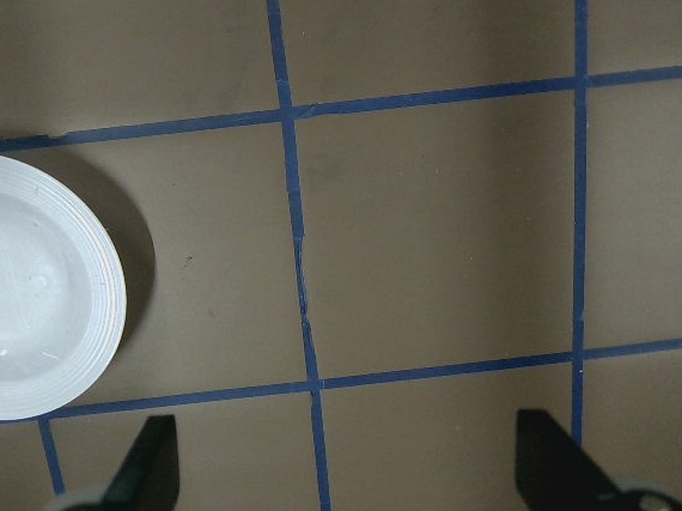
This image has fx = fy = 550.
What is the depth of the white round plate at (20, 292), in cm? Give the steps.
Physical size ≈ 21.2 cm
Edge pixels: (20, 163), (20, 418)
Size in pixels = 418 - 163 = 255 px
Depth = focal length * physical size / size in pixels = 550 * 21.2 / 255 = 45.7 cm
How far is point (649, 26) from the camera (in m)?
0.436
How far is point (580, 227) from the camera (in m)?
0.471
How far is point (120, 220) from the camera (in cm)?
45.7
